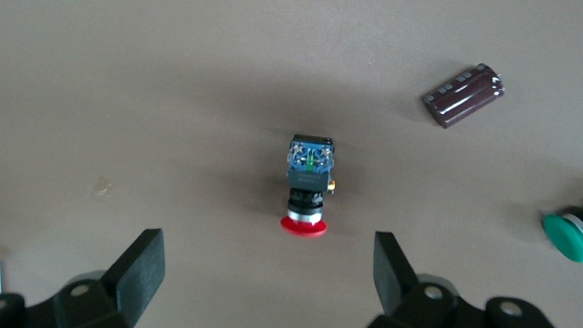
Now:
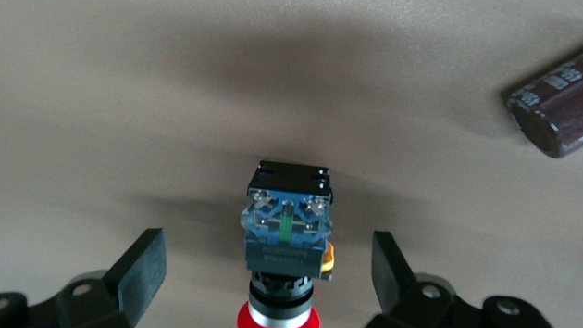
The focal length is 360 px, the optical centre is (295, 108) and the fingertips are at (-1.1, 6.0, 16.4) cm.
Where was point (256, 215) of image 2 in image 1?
[295, 156]
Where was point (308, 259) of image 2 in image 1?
[321, 180]
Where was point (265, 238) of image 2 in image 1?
[299, 169]
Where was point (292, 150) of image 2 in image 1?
[312, 128]
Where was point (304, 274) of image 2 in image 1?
[319, 190]
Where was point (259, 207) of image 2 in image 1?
[296, 152]
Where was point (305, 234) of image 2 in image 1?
[319, 166]
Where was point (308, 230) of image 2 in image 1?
[321, 164]
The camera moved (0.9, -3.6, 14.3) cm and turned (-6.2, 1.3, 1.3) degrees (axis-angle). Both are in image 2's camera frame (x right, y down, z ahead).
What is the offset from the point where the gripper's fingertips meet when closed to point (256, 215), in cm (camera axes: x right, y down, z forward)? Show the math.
Same point in image 1: (295, 156)
Lens distortion: small
Corrected for the turn = (295, 156) rotated by (6.2, -1.3, -1.3) degrees = (287, 117)
Disparity in y = 117 - 215 = -98 px
Pixels from centre = 117 - 108 = 9 px
Depth = (focal length × move down - pixels from centre × move ahead) / disparity = (360 × (-3.6) - 9 × 14.3) / (-98) = (-1296 - 128.7) / (-98) = -1424.7 / (-98) = 14.5 cm
Right of the camera = (x - centre x) × depth / focal length = (256 - 295) × 14.5 / 360 = -1.6 cm
Down from the camera = (y - centre y) × depth / focal length = (215 - 108) × 14.5 / 360 = 4.3 cm
Offset = (right, down, depth) - fingertips = (-1.6, 4.3, 14.5) - (-1.1, 6.0, 16.4) = (-0.5, -1.7, -1.9) cm
If I closed now, would that point be between the fingertips? no
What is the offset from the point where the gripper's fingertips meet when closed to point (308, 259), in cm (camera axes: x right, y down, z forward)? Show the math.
Same point in image 1: (321, 180)
Lens distortion: small
Corrected for the turn = (321, 180) rotated by (6.2, -1.3, -1.3) degrees = (314, 140)
Disparity in y = 140 - 259 = -119 px
Pixels from centre = 140 - 108 = 32 px
Depth = (focal length × move down - pixels from centre × move ahead) / disparity = (360 × (-3.6) - 32 × 14.3) / (-119) = (-1296 - 457.6) / (-119) = -1753.6 / (-119) = 14.7 cm
Right of the camera = (x - centre x) × depth / focal length = (308 - 295) × 14.7 / 360 = 0.5 cm
Down from the camera = (y - centre y) × depth / focal length = (259 - 108) × 14.7 / 360 = 6.2 cm
Offset = (right, down, depth) - fingertips = (0.5, 6.2, 14.7) - (-1.1, 6.0, 16.4) = (1.6, 0.2, -1.7) cm
If I closed now, would that point be between the fingertips? yes
